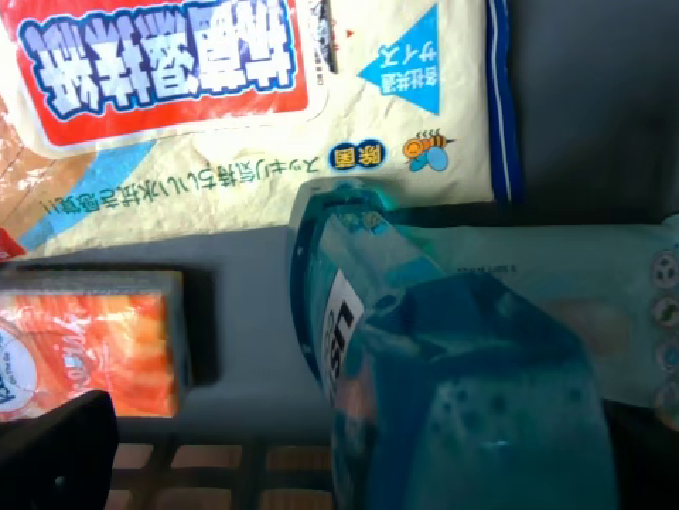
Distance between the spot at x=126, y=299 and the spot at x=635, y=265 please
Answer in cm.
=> around 18.9 centimeters
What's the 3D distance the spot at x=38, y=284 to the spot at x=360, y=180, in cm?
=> around 12.3 centimeters
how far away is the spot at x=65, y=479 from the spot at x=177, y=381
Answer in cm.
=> around 9.5 centimeters
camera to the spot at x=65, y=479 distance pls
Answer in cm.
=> around 8.1 centimeters
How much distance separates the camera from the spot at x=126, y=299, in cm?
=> around 16.2 centimeters
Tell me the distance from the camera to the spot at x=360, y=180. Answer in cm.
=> around 16.4 centimeters
